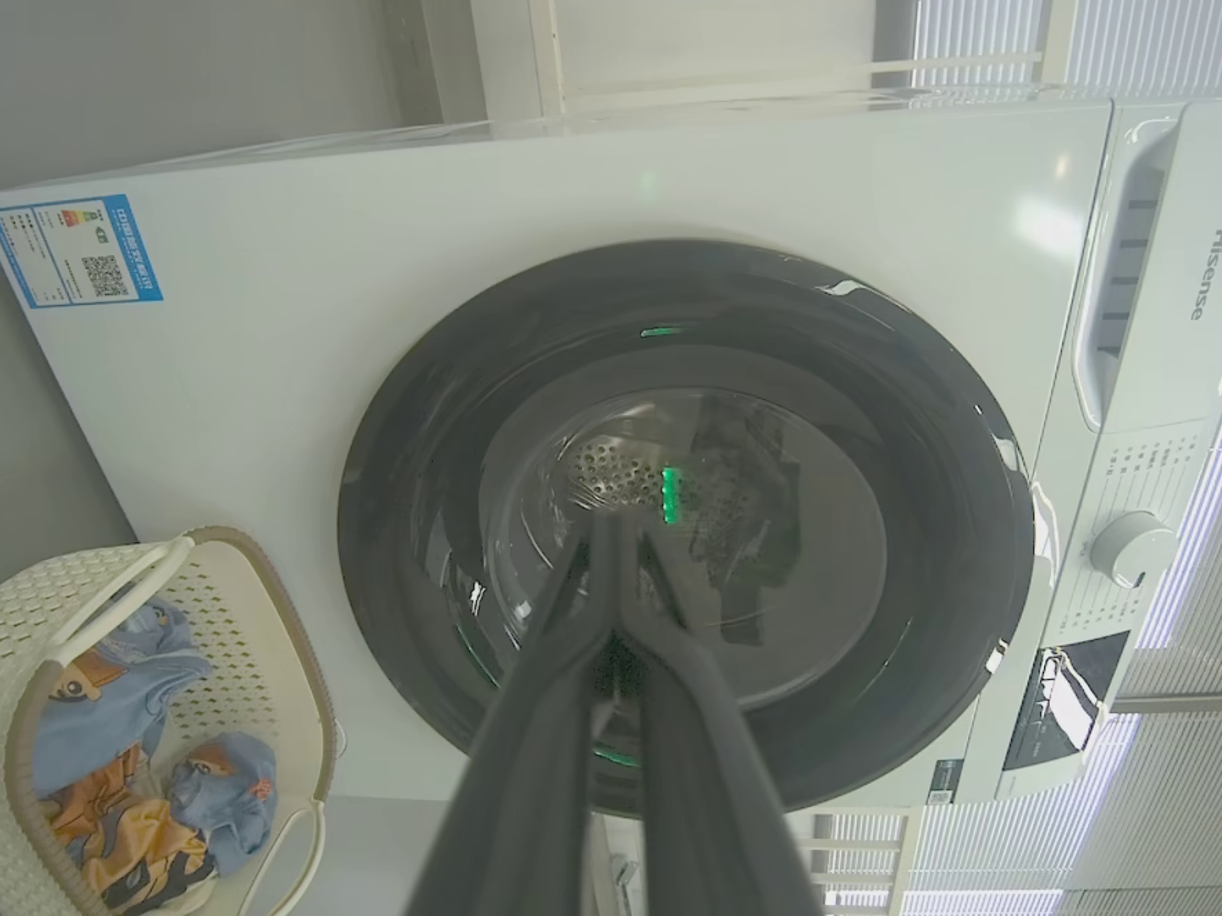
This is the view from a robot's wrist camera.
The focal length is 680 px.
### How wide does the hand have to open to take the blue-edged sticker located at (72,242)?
Something like 0.066 m.

